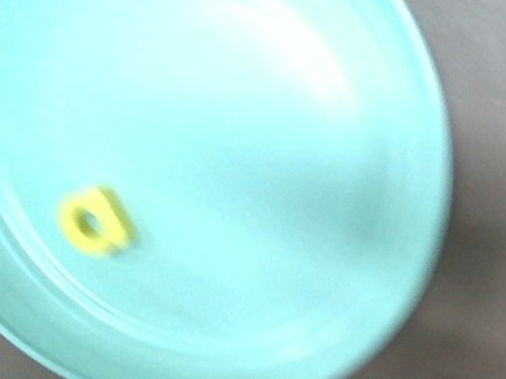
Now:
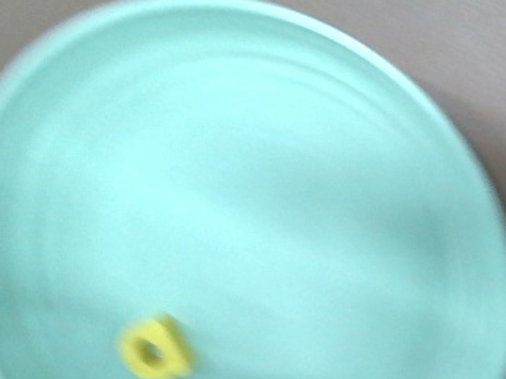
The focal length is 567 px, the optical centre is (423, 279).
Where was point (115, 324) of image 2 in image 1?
[55, 189]
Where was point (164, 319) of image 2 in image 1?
[106, 191]
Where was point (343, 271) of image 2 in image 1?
[283, 140]
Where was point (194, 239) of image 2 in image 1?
[135, 105]
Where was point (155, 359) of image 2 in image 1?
[92, 231]
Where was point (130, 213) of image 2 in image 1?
[70, 76]
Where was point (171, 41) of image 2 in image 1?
out of view
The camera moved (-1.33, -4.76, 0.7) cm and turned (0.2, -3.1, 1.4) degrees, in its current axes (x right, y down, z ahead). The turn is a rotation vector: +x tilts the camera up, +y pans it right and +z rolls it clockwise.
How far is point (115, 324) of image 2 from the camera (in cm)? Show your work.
Match in image 1: (55, 189)
Lens distortion: small
Without the rotation = (55, 189) rotated by (-0.2, 3.1, -1.4) degrees = (95, 202)
Shift in y = 202 − 324 = -122 px
Pixels from centre = 202 − 279 = -77 px
Depth = (focal length × move down − pixels from centre × move ahead) ÷ shift = (567 × (-4.76) − (-77) × 0.7) ÷ (-122) = (-2698.92 − (-53.9)) ÷ (-122) = -2645.02 ÷ (-122) = 21.7 cm
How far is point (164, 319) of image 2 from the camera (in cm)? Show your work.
Match in image 1: (106, 191)
Lens distortion: small
Without the rotation = (106, 191) rotated by (-0.2, 3.1, -1.4) degrees = (143, 203)
Shift in y = 203 − 319 = -116 px
Pixels from centre = 203 − 279 = -76 px
Depth = (focal length × move down − pixels from centre × move ahead) ÷ shift = (567 × (-4.76) − (-76) × 0.7) ÷ (-116) = (-2698.92 − (-53.2)) ÷ (-116) = -2645.72 ÷ (-116) = 22.8 cm
